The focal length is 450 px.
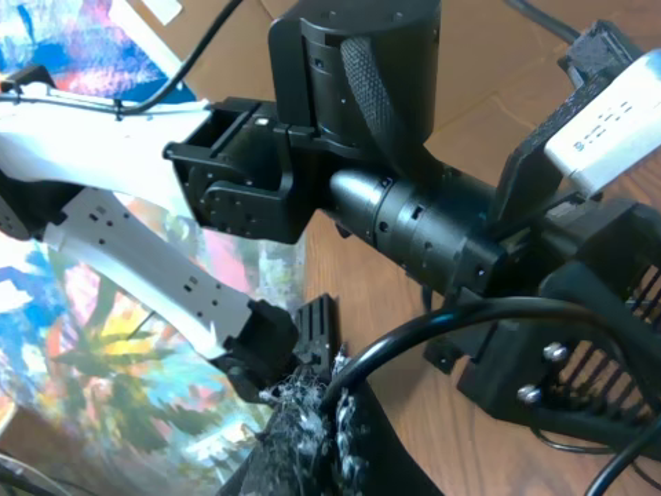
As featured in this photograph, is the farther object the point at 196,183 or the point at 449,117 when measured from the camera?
the point at 449,117

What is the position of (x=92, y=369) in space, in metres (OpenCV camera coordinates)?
(-0.660, 0.339, 1.216)

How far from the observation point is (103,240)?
0.383 metres

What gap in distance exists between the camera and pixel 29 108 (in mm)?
292

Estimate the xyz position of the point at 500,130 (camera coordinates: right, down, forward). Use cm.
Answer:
(28.6, -19.8, 75.8)

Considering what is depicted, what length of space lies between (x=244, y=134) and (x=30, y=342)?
1234mm

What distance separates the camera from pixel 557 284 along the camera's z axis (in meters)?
0.146

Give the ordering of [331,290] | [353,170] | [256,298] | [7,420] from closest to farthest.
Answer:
[353,170], [331,290], [256,298], [7,420]

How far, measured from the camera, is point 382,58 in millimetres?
167

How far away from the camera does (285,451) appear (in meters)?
0.062

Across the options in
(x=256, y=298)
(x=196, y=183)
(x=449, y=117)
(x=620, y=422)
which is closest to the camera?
(x=620, y=422)

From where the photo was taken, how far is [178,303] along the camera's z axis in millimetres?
409

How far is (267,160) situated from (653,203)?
432 mm

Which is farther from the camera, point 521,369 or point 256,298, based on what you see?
point 256,298

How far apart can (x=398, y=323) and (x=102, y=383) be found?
103.8 cm

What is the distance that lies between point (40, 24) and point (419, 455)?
37.28 inches

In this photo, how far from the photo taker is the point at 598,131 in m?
0.145

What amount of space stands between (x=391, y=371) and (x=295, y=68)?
16.05 inches

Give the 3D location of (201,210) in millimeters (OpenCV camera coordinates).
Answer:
(-73, -21, 250)

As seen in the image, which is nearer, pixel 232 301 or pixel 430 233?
pixel 430 233

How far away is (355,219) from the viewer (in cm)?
21.9

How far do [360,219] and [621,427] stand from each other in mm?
129

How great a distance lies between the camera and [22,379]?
1.230 metres
